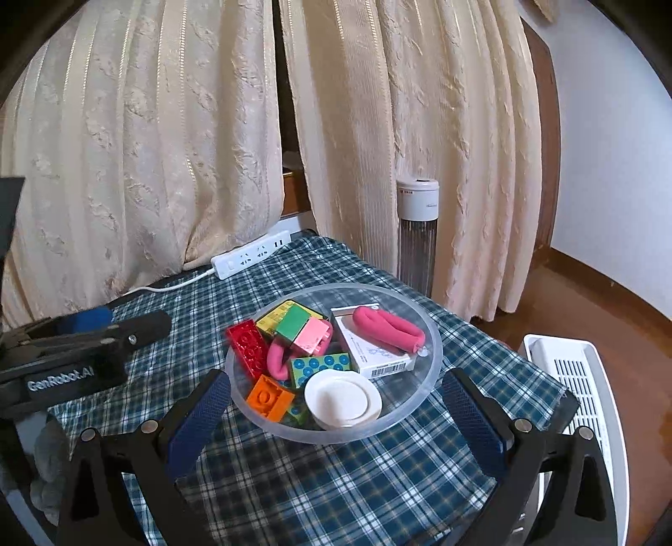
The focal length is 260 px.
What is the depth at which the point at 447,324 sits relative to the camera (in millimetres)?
304

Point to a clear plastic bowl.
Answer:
[433, 336]

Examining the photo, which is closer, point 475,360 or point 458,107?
point 475,360

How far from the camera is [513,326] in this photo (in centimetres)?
125.1

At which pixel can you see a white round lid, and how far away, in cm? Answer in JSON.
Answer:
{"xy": [342, 398], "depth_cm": 20.9}

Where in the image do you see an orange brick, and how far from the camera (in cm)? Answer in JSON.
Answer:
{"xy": [268, 396], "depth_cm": 21.0}

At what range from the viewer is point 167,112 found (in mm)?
335

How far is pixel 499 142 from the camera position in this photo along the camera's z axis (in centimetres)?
76.3

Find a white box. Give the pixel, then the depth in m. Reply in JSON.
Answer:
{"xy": [374, 356], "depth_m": 0.245}

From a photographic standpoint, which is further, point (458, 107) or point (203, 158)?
point (458, 107)

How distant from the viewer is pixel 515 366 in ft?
0.752

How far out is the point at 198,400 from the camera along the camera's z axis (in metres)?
0.081

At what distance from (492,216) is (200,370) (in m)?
1.151

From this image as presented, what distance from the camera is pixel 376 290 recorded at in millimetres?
335

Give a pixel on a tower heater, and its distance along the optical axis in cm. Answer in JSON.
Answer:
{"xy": [418, 235], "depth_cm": 66.2}

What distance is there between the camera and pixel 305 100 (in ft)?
1.582

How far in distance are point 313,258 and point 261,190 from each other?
0.173 metres

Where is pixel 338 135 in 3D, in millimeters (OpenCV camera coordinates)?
(1, -375, 526)

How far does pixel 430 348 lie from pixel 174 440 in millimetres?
230

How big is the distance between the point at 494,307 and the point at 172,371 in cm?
138.9

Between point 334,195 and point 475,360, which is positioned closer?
point 475,360

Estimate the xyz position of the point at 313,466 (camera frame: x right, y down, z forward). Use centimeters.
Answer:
(-2.0, 14.1, 18.0)

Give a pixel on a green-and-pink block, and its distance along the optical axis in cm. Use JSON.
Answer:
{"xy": [298, 325], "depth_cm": 22.8}
